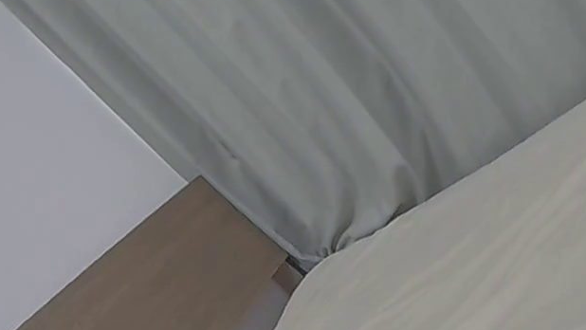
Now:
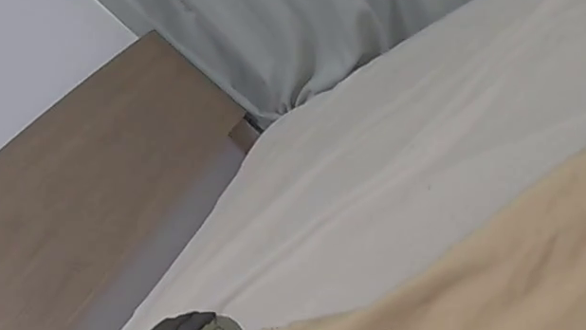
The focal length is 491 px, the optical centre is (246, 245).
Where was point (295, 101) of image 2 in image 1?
[335, 246]
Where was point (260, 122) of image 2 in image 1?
[302, 265]
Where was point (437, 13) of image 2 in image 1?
[469, 167]
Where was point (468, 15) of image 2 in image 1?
[500, 175]
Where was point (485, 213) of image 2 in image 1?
out of view
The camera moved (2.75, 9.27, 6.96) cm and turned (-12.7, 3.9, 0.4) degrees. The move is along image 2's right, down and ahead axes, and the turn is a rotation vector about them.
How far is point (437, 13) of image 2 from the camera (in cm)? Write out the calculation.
Match in image 1: (469, 167)
Lens distortion: too large to triangulate
Depth ~ 104.8 cm
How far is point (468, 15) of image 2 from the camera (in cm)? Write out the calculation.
Match in image 1: (500, 175)
Lens distortion: too large to triangulate
Depth ~ 87.7 cm
